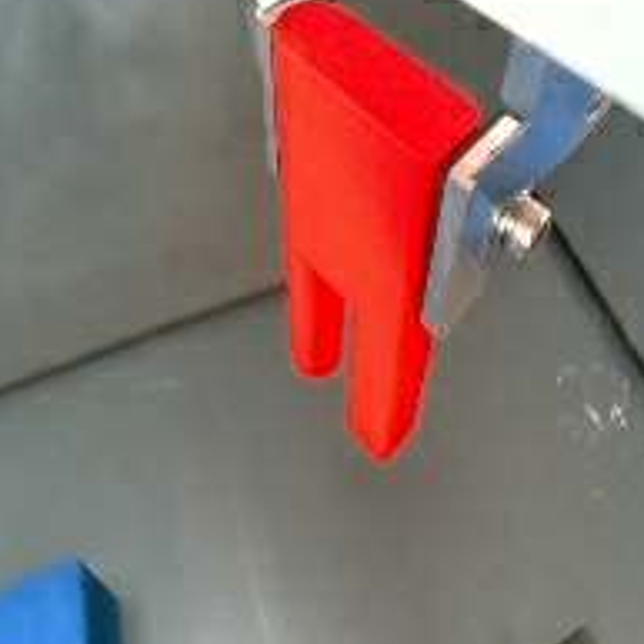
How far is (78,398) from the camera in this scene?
12.36 inches

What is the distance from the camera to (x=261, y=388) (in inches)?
12.45

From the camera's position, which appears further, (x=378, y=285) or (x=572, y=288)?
(x=572, y=288)

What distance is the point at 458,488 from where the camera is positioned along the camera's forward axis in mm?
286

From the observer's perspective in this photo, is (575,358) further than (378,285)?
Yes

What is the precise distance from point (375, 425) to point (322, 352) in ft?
0.10

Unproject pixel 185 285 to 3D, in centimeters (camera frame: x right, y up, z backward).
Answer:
(-8.5, 1.7, -32.7)

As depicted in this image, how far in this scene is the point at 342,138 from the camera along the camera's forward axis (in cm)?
12.4

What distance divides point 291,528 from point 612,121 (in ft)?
0.95

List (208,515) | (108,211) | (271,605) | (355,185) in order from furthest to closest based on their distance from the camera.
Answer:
(108,211) > (208,515) > (271,605) > (355,185)

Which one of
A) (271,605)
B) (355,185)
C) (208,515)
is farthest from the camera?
(208,515)

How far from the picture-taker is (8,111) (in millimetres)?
290

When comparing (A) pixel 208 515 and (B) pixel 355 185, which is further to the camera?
(A) pixel 208 515

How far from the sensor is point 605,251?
33.7 centimetres

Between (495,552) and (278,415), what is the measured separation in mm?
132

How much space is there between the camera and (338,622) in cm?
25.6

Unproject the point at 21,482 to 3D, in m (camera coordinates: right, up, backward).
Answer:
(-0.166, -0.067, -0.291)

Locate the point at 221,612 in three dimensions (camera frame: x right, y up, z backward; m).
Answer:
(-0.050, -0.108, -0.259)

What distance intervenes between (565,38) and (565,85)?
0.02 meters

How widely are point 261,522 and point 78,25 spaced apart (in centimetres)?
22.9

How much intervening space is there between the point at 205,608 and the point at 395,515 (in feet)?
0.34

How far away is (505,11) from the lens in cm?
7.6

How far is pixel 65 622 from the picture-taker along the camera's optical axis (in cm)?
21.0
